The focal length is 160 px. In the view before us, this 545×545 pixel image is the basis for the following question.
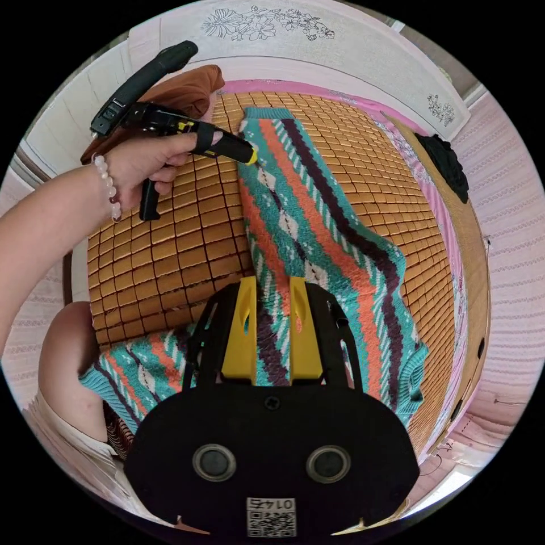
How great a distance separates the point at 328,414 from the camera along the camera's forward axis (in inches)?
1.55

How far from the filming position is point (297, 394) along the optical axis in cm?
4.6

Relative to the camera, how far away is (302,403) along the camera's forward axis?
0.043 meters

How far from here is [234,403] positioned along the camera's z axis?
4.3cm

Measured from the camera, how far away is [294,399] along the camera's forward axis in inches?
1.76

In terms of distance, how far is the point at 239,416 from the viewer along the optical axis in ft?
0.129

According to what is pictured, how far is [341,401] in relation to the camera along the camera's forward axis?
43mm

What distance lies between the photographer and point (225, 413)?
0.040m

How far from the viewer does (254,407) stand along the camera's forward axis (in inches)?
1.66
